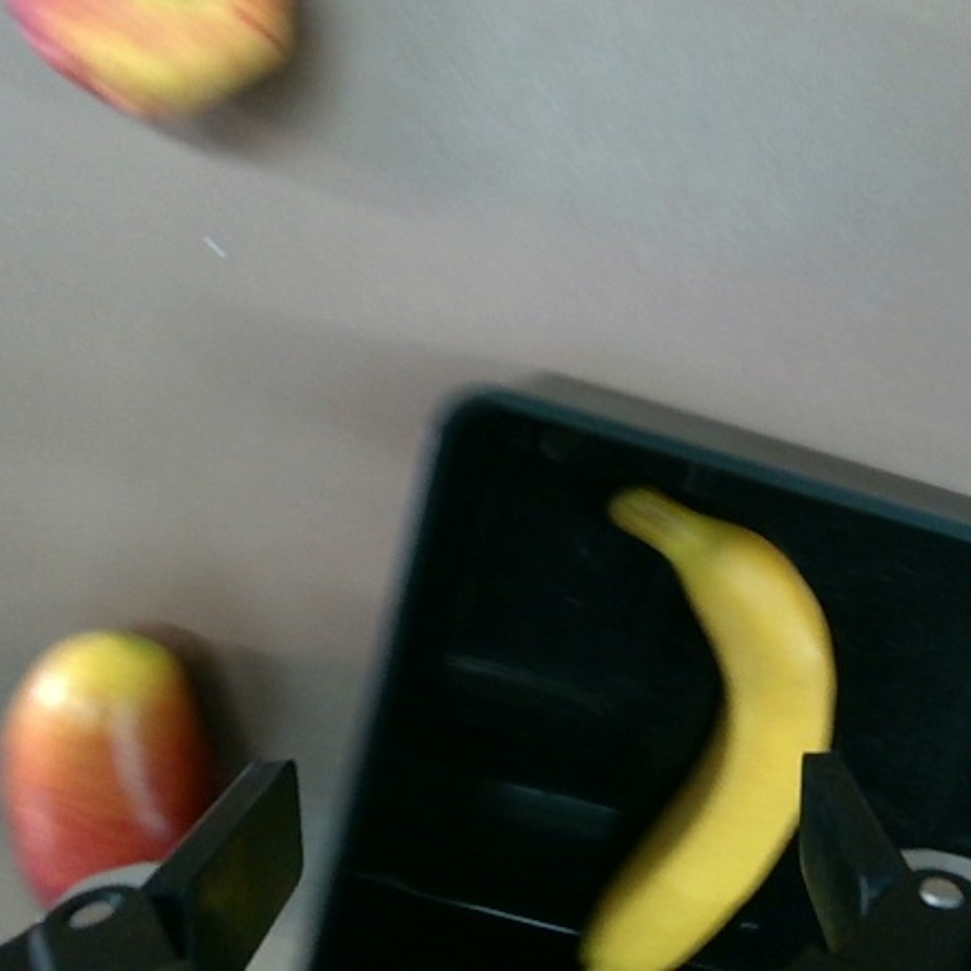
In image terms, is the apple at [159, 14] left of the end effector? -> Yes
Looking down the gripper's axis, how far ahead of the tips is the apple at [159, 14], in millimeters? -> Approximately 99mm
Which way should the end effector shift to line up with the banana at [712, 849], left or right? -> Right
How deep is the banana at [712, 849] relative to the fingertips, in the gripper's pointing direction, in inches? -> Approximately 4.9in
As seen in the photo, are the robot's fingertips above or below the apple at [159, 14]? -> Below
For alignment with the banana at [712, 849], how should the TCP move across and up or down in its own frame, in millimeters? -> 46mm to the right / 87mm down
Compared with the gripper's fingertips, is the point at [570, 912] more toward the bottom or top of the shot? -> Bottom
